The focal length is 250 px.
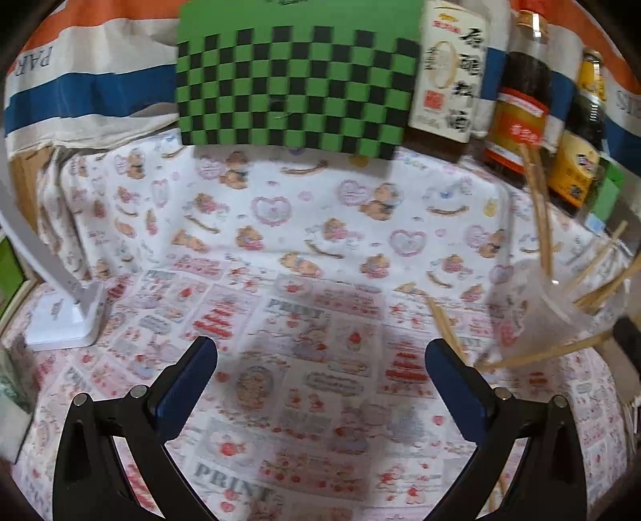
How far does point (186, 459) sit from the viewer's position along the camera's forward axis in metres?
0.111

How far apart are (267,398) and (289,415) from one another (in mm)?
21

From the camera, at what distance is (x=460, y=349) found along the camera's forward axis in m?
0.208

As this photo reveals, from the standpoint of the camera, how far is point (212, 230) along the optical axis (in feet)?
0.797

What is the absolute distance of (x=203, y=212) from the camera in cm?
22.9

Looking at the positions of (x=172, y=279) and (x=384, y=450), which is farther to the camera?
(x=172, y=279)

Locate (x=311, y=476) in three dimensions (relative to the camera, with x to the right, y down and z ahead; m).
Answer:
(-0.005, 0.137, 0.118)

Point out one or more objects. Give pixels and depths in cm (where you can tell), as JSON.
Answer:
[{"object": "cup", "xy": [549, 309]}, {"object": "green checkered board", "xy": [297, 84], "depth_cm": 12.9}, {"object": "loose chopsticks", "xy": [443, 323], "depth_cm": 23.5}]

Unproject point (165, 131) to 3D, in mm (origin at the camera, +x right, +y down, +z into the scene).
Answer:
(-180, -160, 214)

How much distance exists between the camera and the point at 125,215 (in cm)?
24.4

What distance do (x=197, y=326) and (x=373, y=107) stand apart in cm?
22.8

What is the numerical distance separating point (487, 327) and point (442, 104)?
0.792 ft

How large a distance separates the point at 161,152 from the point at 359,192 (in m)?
0.200

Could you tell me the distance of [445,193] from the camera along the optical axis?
0.618 ft

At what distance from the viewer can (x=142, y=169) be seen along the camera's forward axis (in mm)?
202

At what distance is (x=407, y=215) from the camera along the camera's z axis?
0.209 metres

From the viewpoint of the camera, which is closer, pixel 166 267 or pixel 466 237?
pixel 466 237

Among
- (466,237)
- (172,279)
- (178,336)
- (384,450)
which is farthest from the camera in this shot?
(172,279)
